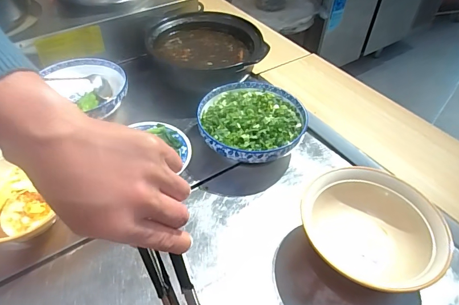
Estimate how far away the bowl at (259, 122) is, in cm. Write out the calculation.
Edge pixels: (197, 122), (308, 122)
True span ≈ 23.4 cm
Span in pixels = 308 - 197 = 111 px
Focal length ≈ 360 px
Depth = focal length * true span / span in pixels = 360 * 23.4 / 111 = 75.9 cm
